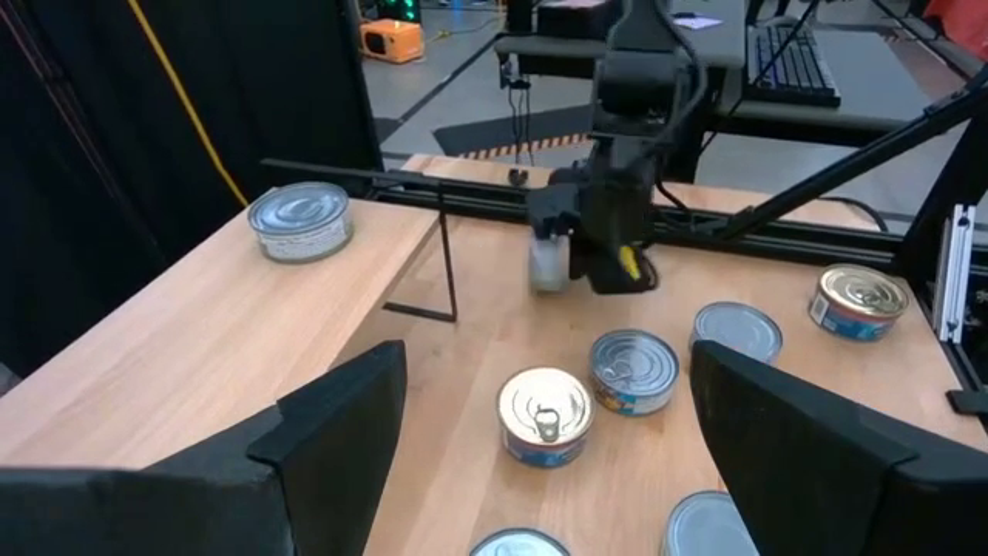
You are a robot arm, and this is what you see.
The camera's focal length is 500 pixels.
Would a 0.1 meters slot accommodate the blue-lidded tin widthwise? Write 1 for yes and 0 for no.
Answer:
1
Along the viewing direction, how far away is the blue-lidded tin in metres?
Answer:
0.481 meters
